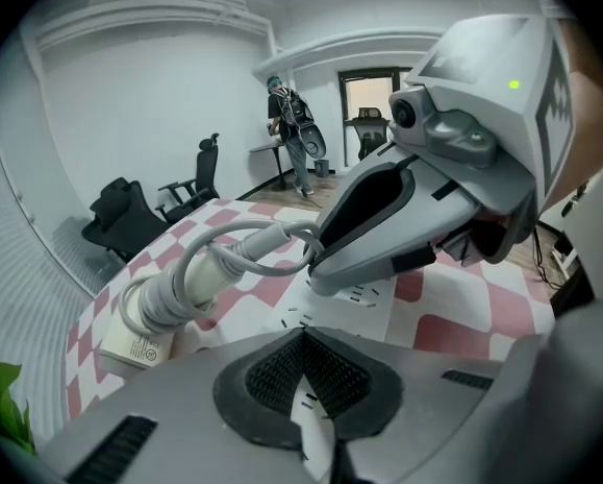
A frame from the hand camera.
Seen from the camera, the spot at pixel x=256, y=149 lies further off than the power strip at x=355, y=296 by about two hundred twenty-one centimetres.
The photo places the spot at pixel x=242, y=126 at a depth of two hundred nineteen centimetres.
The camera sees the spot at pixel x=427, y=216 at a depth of six centimetres.
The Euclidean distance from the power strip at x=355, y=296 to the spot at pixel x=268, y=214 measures twenty-five centimetres.
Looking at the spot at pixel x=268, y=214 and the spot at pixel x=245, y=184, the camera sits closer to the spot at pixel x=268, y=214.
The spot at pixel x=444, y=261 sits sixteen centimetres from the camera.
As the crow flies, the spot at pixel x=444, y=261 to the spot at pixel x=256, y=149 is two hundred eighty-two centimetres.
